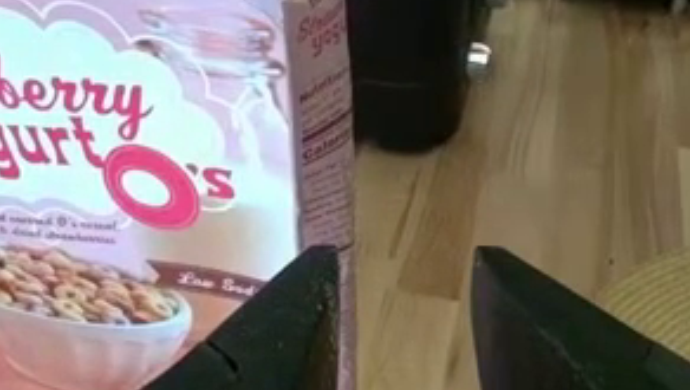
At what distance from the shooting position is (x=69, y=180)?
28.6 cm

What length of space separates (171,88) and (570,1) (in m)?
0.55

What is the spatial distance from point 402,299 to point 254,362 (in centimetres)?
40.5

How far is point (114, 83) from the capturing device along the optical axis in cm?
24.5

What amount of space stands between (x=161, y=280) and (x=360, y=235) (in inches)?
8.04

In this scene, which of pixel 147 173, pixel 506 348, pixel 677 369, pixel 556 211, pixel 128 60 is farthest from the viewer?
pixel 556 211

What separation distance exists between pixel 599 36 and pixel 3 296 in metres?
0.52

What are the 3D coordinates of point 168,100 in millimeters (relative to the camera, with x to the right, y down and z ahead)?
(-56, -31, 244)

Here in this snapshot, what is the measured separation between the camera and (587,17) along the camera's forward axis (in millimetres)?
680

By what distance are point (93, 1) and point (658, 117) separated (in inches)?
18.87

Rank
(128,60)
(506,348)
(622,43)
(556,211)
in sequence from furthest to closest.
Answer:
(622,43)
(556,211)
(128,60)
(506,348)

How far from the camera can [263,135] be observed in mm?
245

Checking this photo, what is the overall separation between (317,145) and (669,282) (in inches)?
12.08

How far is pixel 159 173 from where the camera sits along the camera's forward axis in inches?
10.73

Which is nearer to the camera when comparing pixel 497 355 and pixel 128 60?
pixel 497 355

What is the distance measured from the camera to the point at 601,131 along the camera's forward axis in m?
0.57

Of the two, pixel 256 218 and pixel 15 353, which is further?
pixel 15 353

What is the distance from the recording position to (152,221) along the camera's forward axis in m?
0.29

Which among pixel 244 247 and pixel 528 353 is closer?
pixel 528 353

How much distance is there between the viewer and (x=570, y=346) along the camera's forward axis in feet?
0.25

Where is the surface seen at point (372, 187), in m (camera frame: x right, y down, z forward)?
(0.019, -0.006, 0.536)

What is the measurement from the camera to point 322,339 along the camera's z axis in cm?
8.2

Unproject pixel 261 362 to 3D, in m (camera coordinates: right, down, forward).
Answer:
(-0.008, 0.015, 0.071)
